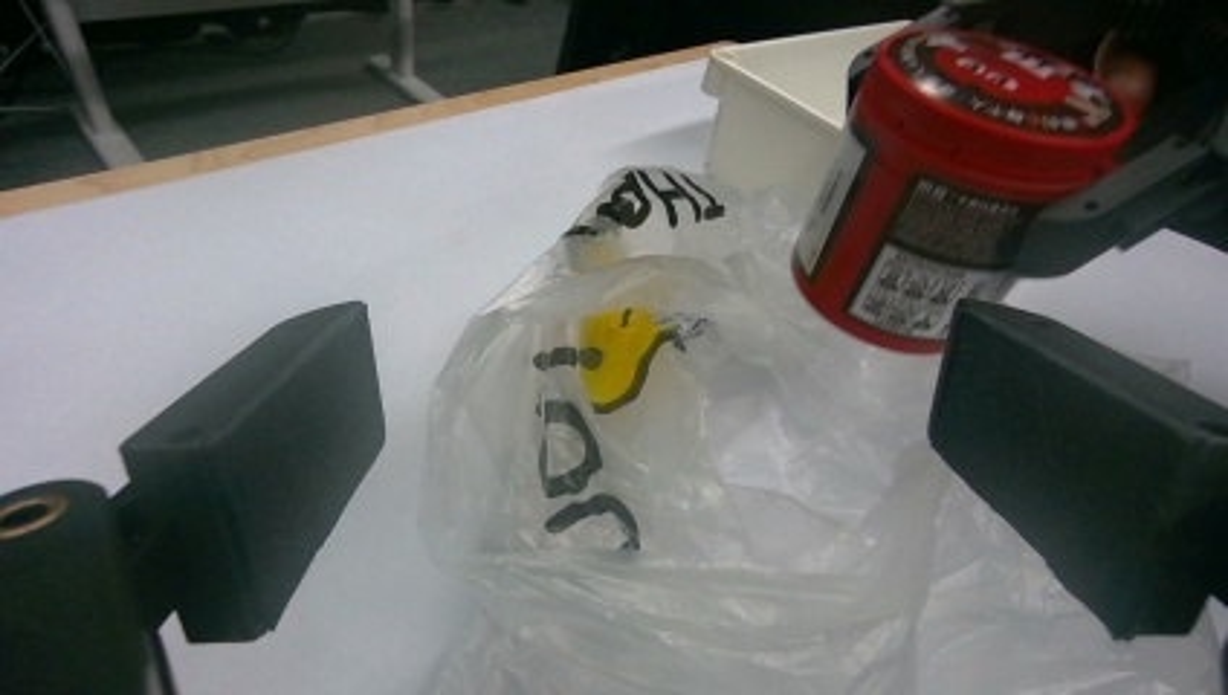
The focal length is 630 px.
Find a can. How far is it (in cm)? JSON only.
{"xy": [986, 128], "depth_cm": 14.5}
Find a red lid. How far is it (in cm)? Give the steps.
Pixel: (965, 88)
Edges: (876, 62), (1120, 144)
Apparent span = √((1120 - 876)² + (144 - 62)²) = 257 px
Actual span ≈ 6.0 cm
Distance from the camera = focal length · actual span / apparent span = 630 · 6.0 / 257 = 14.7 cm
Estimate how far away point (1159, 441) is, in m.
0.06
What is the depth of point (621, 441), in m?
0.17
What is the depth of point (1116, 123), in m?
0.15
